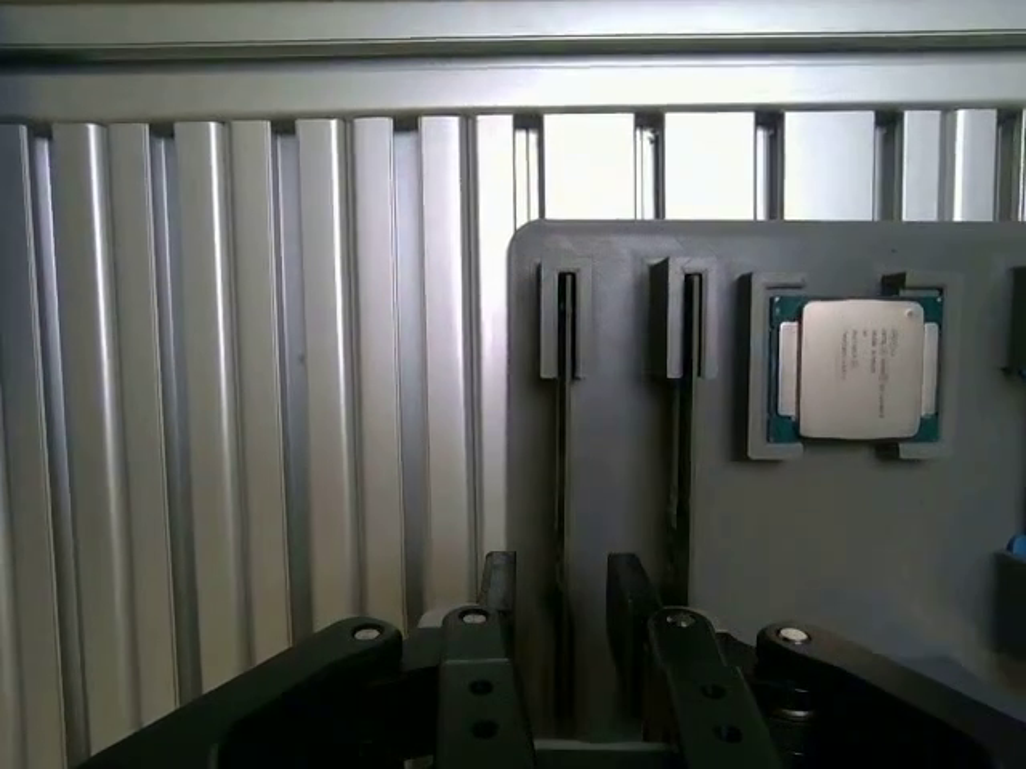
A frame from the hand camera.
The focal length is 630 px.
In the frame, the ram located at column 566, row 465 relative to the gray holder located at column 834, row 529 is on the left.
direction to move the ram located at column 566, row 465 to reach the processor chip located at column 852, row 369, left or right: right
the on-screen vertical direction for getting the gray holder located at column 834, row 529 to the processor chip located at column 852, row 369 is up
